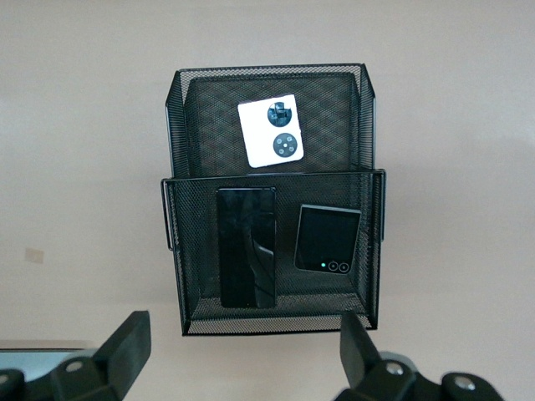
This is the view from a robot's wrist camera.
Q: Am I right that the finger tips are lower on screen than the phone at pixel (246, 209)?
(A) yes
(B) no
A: (A) yes
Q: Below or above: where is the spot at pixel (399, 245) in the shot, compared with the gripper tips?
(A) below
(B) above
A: (B) above
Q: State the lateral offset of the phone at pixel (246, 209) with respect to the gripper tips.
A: Left: 15 mm.
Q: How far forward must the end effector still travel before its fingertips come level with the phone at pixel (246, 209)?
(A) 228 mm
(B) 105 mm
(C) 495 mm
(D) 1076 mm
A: (A) 228 mm
